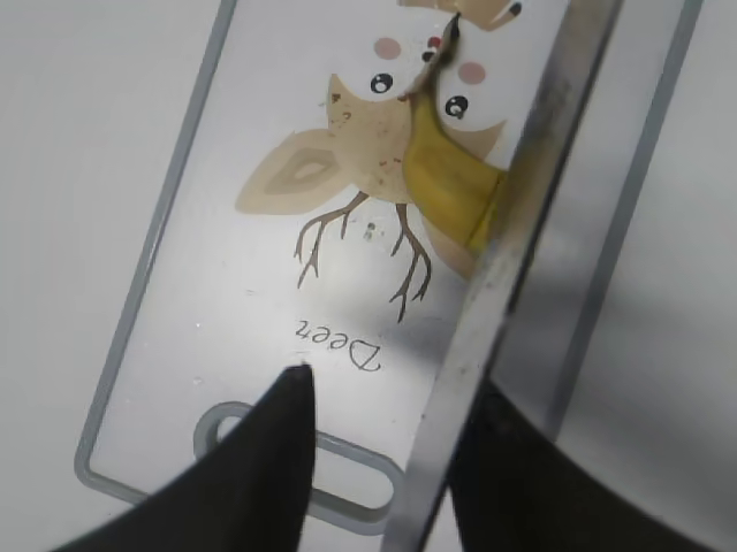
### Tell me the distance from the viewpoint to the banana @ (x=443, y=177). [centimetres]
That's 24.4 cm.

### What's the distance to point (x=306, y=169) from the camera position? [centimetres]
Its depth is about 27.7 cm.

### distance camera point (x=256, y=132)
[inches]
About 11.0 in from the camera.

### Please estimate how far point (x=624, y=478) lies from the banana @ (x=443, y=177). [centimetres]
Close to 17.9 cm.

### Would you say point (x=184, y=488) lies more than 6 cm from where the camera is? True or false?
true

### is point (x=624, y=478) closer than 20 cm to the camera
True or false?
true

